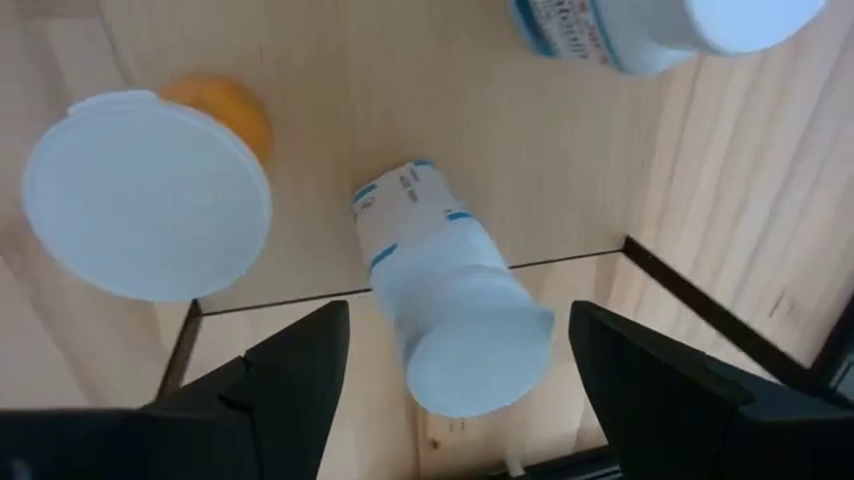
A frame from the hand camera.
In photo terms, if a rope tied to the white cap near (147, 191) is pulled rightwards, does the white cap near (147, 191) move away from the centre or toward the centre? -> toward the centre
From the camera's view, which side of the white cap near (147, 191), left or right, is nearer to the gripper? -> right
